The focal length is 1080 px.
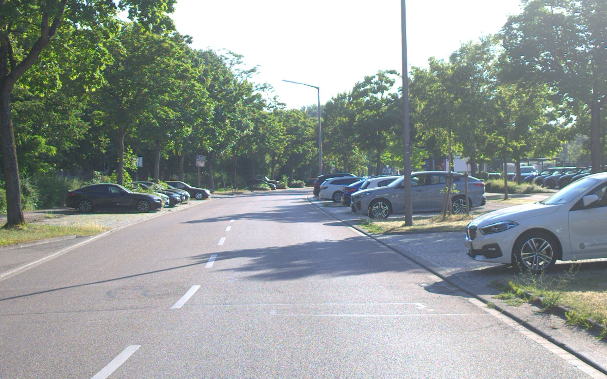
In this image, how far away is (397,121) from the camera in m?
51.2

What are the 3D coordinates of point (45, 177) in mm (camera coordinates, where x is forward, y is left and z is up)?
(58150, 13739, 457)

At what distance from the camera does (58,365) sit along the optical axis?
9.35 metres

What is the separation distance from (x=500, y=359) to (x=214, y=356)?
2.54 metres

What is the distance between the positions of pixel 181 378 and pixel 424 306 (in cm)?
533

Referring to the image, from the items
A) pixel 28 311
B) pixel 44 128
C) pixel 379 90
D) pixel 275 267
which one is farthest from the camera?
pixel 44 128

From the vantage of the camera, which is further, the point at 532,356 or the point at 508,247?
the point at 508,247

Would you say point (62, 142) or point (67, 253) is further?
point (62, 142)

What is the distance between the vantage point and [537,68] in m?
34.1

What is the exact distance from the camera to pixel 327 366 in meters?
9.13

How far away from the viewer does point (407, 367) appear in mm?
9006

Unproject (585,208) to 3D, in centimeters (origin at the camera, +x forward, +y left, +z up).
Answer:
(1631, -427, -34)

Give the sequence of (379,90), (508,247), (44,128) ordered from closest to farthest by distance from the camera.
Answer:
(508,247), (379,90), (44,128)

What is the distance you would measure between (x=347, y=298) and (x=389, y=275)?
3465 mm

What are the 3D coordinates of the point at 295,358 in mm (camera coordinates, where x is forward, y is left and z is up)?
(9401, 50, -1494)

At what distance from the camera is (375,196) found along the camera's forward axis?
36.1 m

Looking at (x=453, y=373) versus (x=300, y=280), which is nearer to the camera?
(x=453, y=373)

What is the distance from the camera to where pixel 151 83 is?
5364 cm

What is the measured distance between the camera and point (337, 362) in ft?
30.0

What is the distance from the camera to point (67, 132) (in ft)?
199

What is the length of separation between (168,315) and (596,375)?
5585 millimetres

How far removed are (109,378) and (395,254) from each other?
13.8 m

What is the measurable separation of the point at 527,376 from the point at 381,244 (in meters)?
16.5
